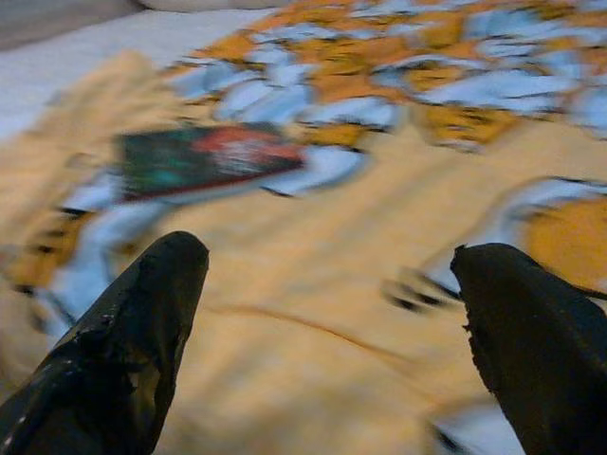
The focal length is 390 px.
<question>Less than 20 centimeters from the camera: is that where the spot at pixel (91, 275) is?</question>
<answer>no</answer>
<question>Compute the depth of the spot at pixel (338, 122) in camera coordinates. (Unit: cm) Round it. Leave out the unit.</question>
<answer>46</answer>
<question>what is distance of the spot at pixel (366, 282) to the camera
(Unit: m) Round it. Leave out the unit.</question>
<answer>0.27</answer>
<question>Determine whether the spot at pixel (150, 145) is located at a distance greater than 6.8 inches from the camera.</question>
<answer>yes</answer>
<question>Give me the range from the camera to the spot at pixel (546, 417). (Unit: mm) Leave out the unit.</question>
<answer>67</answer>
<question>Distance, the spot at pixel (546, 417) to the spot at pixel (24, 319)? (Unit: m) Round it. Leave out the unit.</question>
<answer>0.37</answer>
